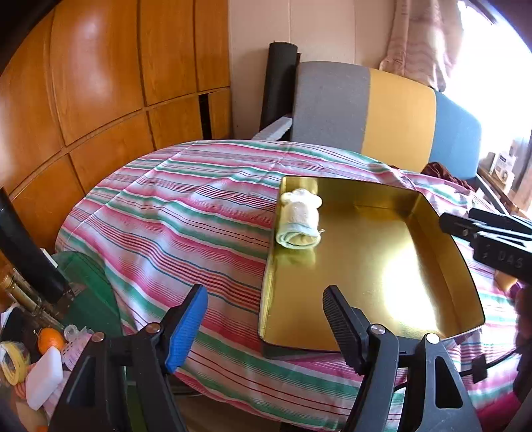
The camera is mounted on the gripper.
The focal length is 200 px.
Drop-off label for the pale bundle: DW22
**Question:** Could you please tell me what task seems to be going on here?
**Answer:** Placing items into a box

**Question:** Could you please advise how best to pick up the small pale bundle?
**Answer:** Grip it gently around the middle

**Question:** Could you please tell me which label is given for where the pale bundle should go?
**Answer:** The label given for the pale bundle is DW22.

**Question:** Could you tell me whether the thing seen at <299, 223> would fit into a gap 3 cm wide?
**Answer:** Nope.

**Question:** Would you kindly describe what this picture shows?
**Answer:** A gripper is held over a bed with a striped cover, where an open yellowish-brown box holds a small pale bundle, with a container of assorted items at the lower left.

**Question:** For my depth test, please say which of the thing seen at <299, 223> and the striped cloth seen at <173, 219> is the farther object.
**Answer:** The striped cloth.

